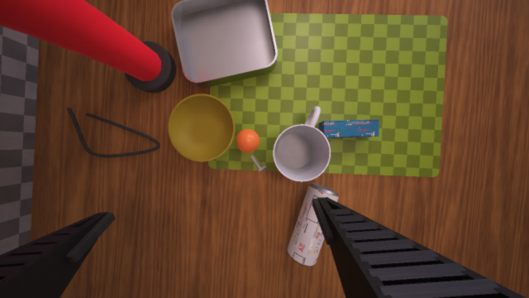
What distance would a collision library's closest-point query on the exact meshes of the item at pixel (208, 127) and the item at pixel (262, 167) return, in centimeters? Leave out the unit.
4.5
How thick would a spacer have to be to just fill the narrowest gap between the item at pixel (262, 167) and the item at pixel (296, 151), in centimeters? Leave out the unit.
2.6
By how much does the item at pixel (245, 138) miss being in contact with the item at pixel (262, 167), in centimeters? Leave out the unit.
0.9
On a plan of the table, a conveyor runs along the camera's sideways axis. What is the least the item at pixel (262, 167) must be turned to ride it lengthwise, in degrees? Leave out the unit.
55
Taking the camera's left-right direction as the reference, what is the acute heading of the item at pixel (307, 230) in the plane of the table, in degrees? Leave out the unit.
72
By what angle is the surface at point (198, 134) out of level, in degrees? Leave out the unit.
0
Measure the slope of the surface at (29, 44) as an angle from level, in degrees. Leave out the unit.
90
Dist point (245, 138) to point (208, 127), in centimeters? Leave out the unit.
8.7
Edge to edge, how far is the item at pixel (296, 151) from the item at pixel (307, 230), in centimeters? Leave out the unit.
2.7
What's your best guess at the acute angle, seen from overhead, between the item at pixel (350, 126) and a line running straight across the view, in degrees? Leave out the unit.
1
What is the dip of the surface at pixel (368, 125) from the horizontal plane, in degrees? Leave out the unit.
0
